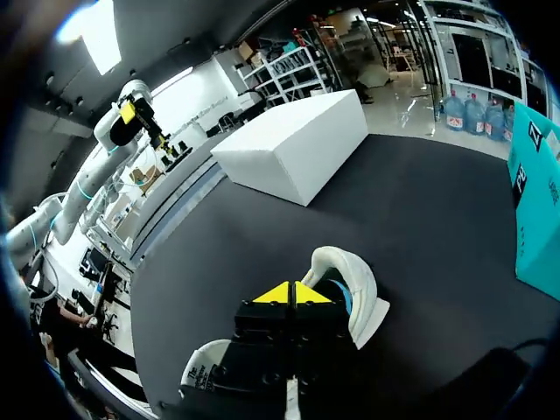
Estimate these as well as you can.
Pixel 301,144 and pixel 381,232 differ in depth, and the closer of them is pixel 381,232.
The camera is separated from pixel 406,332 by 15.1 centimeters.
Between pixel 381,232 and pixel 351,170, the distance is 18.2 centimeters.
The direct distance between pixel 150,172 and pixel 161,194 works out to 281.4 centimeters.
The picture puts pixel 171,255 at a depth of 50.7 centimeters.
